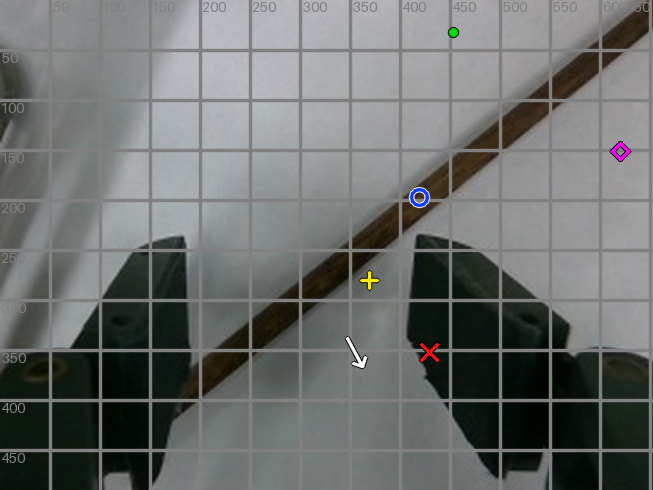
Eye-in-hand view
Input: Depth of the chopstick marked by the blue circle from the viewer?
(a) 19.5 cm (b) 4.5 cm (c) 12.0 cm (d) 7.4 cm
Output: (c)
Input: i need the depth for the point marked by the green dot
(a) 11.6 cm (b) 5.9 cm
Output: (a)
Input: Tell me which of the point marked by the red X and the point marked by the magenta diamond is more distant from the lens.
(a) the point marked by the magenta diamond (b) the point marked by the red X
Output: (a)
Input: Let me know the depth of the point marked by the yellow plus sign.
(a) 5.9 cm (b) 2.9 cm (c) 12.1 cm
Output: (c)
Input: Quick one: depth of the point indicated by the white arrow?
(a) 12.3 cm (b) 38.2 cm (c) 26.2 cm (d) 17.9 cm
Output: (a)
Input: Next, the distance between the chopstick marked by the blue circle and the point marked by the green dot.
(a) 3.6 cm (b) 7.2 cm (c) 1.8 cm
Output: (a)
